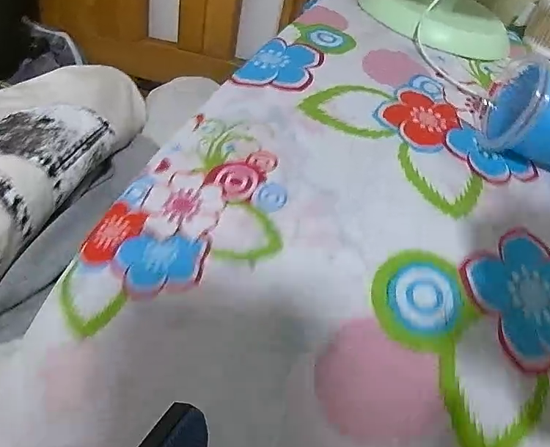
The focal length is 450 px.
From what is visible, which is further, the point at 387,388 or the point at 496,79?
the point at 496,79

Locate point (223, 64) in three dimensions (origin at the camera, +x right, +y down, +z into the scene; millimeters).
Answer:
(-88, -243, 663)

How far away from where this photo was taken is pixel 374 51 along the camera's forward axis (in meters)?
0.361

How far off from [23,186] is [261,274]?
252 mm

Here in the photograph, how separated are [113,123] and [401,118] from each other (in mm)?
318

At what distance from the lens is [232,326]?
7.30 inches

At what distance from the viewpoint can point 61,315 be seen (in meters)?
0.179

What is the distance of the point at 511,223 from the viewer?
0.246 meters

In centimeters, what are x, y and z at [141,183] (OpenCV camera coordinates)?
(-7.1, -2.2, 23.1)

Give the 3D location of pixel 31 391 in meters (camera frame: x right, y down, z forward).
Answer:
(-0.103, 0.062, 0.155)

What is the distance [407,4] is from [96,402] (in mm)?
428

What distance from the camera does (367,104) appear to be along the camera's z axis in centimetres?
30.5

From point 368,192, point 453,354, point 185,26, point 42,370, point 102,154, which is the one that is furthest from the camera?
point 185,26

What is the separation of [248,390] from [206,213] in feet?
0.301

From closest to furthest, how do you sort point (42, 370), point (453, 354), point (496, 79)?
point (42, 370)
point (453, 354)
point (496, 79)

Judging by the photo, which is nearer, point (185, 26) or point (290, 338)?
point (290, 338)

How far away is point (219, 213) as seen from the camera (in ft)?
0.734

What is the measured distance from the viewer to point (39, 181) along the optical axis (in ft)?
1.151

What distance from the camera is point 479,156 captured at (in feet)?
0.939

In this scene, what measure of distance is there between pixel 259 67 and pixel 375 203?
0.146m

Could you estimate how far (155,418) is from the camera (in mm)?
156

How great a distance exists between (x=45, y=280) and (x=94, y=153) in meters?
0.139

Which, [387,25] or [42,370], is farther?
[387,25]
